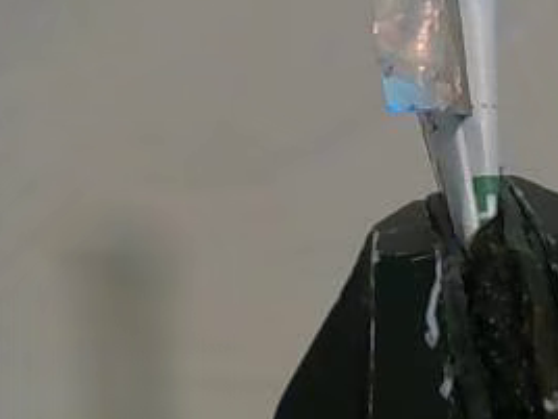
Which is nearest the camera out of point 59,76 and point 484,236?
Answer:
point 484,236
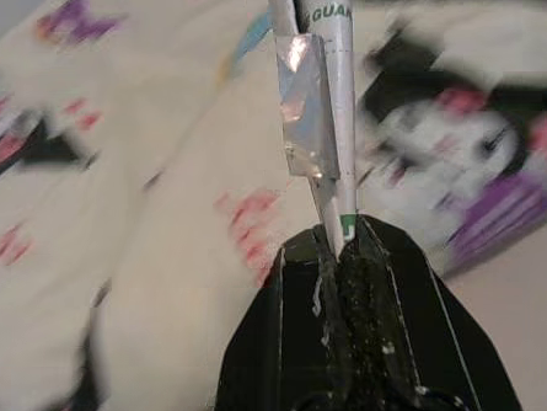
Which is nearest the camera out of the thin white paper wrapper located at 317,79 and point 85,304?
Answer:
thin white paper wrapper located at 317,79
